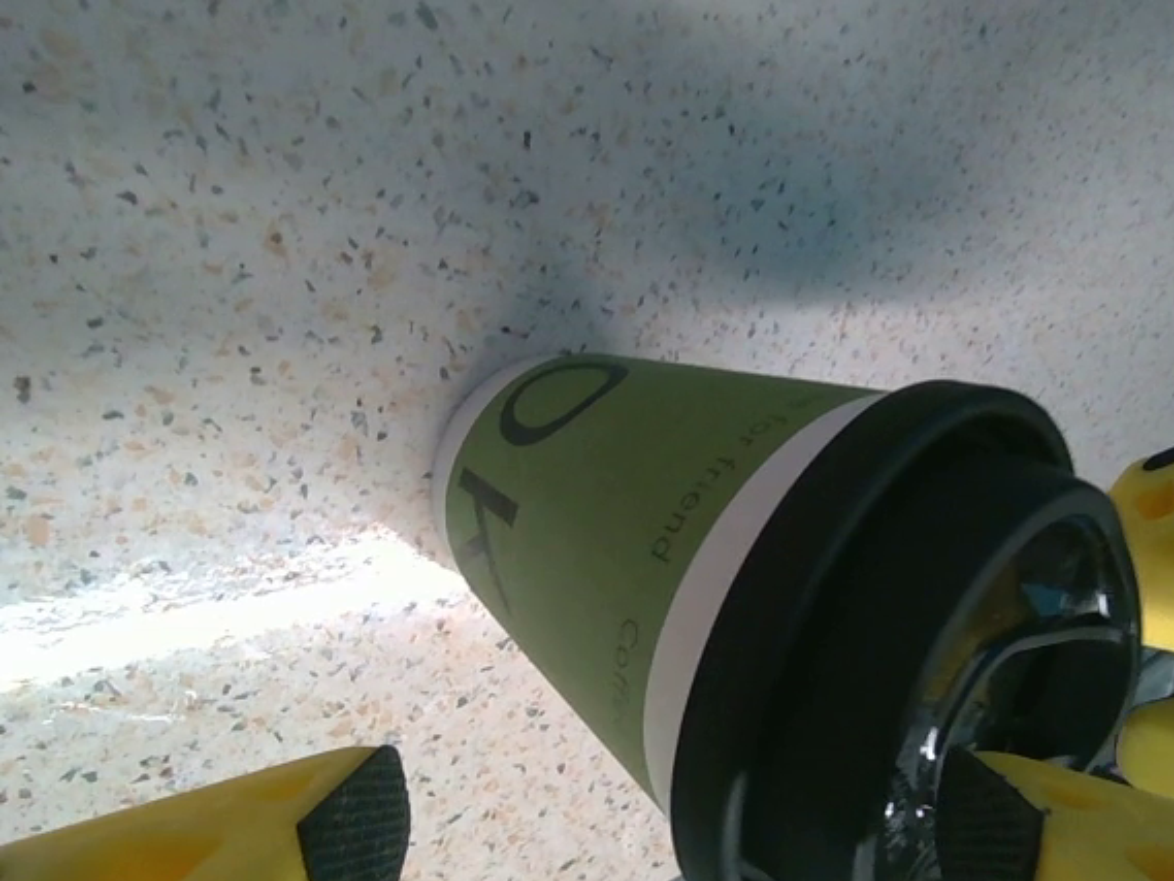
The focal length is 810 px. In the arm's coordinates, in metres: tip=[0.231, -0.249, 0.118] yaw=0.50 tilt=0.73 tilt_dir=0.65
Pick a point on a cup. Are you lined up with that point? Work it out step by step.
Cup: pixel (620, 518)
Where the gripper would land, going straight down: (339, 515)
Offset right in the picture ≈ 0.018 m
Offset up in the picture ≈ 0.018 m
Picture right, in the arm's axes = (cos(yaw), sin(yaw)) = (cos(0.50), sin(0.50)) = (0.878, 0.479)
Picture up, in the arm's axes = (-sin(yaw), cos(yaw)) = (-0.479, 0.878)
Move = offset right · picture right + offset up · picture up = 0.018 · (0.878, 0.479) + 0.018 · (-0.479, 0.878) = (0.007, 0.024) m
New position = tip + move = (0.231, -0.249) + (0.007, 0.024) = (0.238, -0.225) m
Distance to move = √(0.007² + 0.024²) = 0.025 m
Lined up (within 0.02 m)? 0.025 ≥ 0.02, so no
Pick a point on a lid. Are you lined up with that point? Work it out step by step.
Lid: pixel (826, 679)
Where the gripper would land, going straight down: (339, 515)
Offset right in the picture ≈ 0.016 m
Offset up in the picture ≈ 0.012 m (as if seen from straight overhead; perspective puts the point's pixel below the landing spot)
Picture right, in the arm's axes = (cos(yaw), sin(yaw)) = (cos(0.50), sin(0.50)) = (0.878, 0.479)
Picture up, in the arm's axes = (-sin(yaw), cos(yaw)) = (-0.479, 0.878)
Move = offset right · picture right + offset up · picture up = 0.016 · (0.878, 0.479) + 0.012 · (-0.479, 0.878) = (0.008, 0.018) m
New position = tip + move = (0.231, -0.249) + (0.008, 0.018) = (0.239, -0.231) m
Distance to move = √(0.008² + 0.018²) = 0.01970 m
Lined up (within 0.02 m)? 0.01970 < 0.02, so yes
